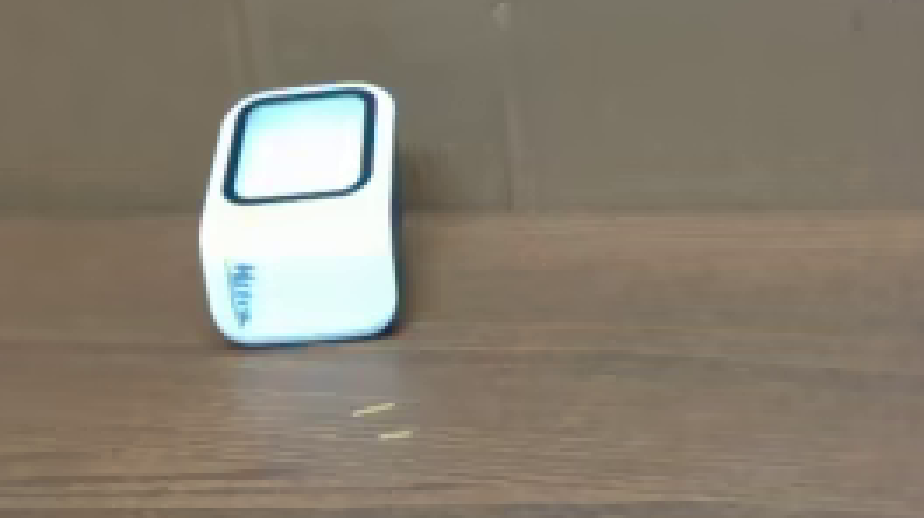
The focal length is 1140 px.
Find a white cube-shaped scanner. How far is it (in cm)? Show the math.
Pixel: (302, 222)
Opposite edges: (203, 217), (392, 212)
Apparent span = sqrt((392 - 203)**2 + (217 - 212)**2) = 189 px
Real span ~ 8.9 cm
Depth = focal length * real span / apparent span = 1140 * 8.9 / 189 = 53.7 cm
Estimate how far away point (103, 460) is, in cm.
47.1
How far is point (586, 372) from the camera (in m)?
0.483
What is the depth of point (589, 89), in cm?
60.7
